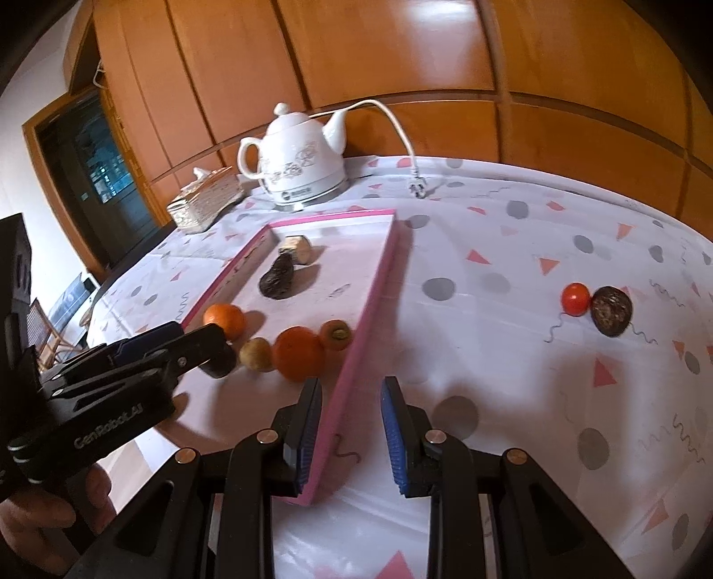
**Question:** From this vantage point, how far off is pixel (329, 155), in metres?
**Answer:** 0.410 metres

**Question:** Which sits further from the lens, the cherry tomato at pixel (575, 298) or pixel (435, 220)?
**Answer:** pixel (435, 220)

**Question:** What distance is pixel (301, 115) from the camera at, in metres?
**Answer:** 0.380 metres

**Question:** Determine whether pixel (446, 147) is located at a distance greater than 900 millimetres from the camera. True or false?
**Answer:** false

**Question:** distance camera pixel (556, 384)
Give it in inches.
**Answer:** 5.9 inches

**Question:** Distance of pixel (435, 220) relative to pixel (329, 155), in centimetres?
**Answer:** 23.1 centimetres

